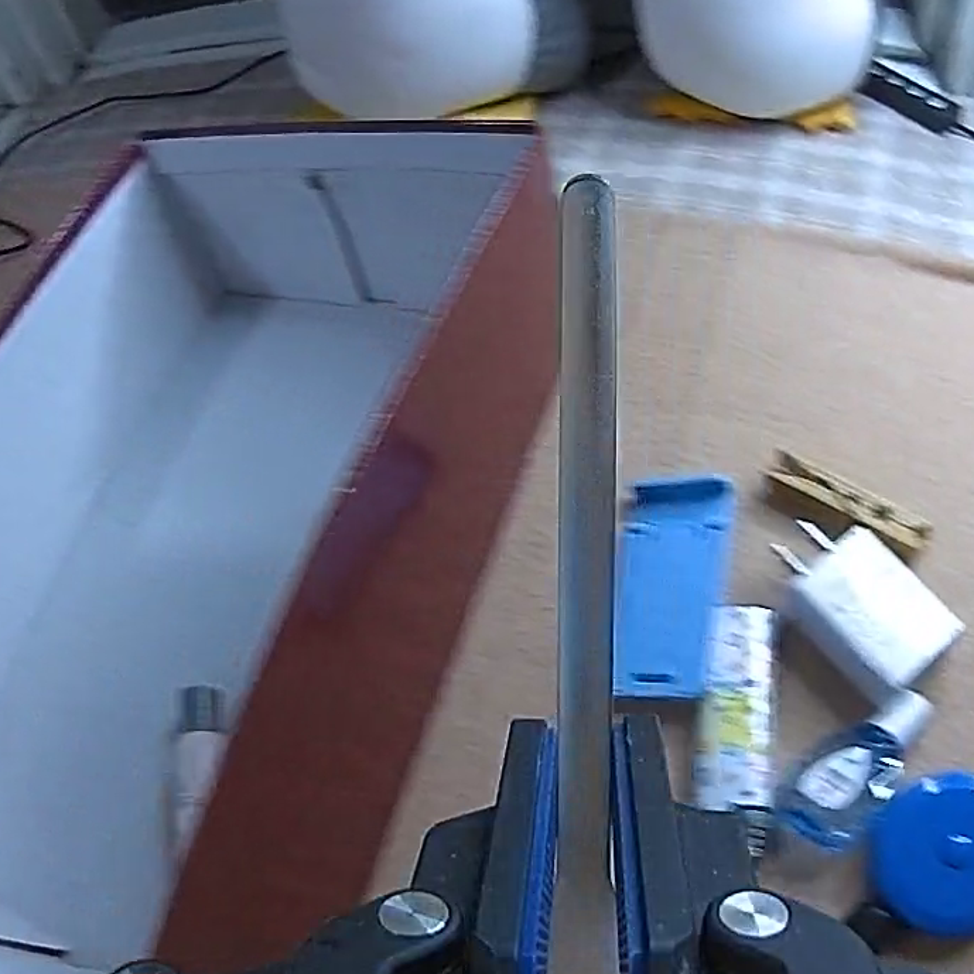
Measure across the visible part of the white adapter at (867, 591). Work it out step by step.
Actual size ≈ 3.8 cm
Edges: (814, 644), (900, 560)
Apparent size = √((900 − 814)² + (644 − 560)²) = 120 px
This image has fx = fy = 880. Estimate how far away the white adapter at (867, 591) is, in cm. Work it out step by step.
Distance = focal length × actual size ÷ apparent size = 880 × 3.8 ÷ 120 = 27.9 cm
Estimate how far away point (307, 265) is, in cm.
36.4
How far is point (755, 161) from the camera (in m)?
0.403
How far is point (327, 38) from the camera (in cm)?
40.4
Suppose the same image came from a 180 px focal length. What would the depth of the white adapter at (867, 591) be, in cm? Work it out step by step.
Distance = focal length × actual size ÷ apparent size = 180 × 3.8 ÷ 120 = 5.7 cm
